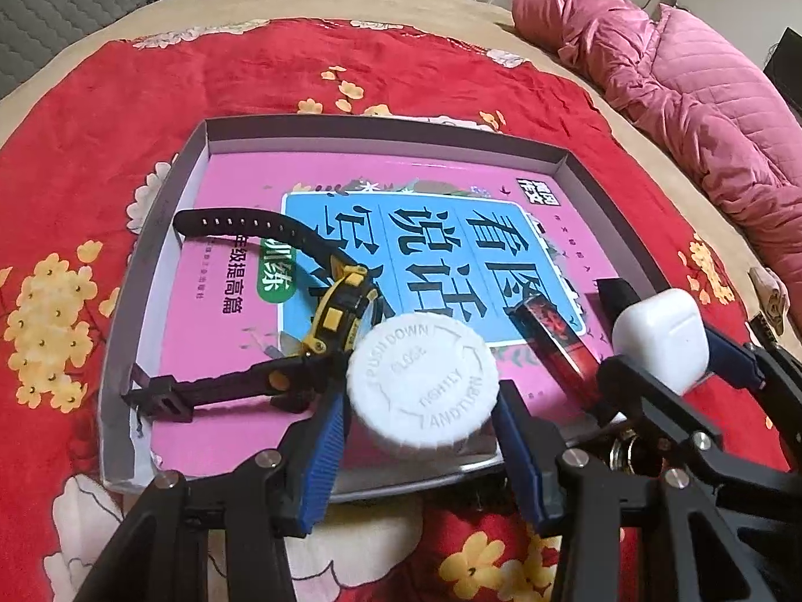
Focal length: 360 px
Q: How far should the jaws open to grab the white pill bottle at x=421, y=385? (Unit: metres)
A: Approx. 0.047 metres
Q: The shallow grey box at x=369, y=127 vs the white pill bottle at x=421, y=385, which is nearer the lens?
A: The white pill bottle
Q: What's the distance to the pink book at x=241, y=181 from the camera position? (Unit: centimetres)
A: Approx. 20.0 centimetres
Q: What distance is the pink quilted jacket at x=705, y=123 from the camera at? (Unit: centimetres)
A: Approx. 49.0 centimetres
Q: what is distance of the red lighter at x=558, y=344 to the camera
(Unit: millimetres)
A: Approx. 173 millimetres
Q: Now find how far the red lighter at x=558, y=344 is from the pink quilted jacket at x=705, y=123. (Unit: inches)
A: Approx. 27.9 inches
